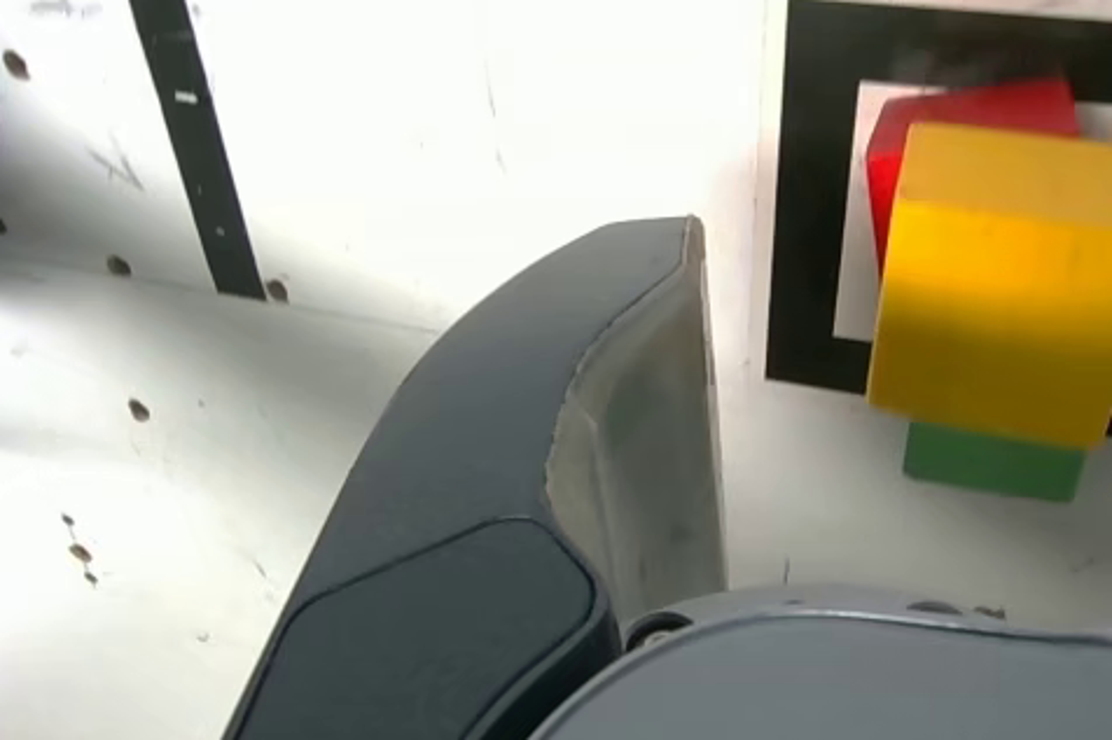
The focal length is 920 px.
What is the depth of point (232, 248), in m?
0.294
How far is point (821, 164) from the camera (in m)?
0.226
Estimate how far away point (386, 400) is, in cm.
30.9
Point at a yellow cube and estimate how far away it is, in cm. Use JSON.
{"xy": [1010, 283], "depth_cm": 14.2}
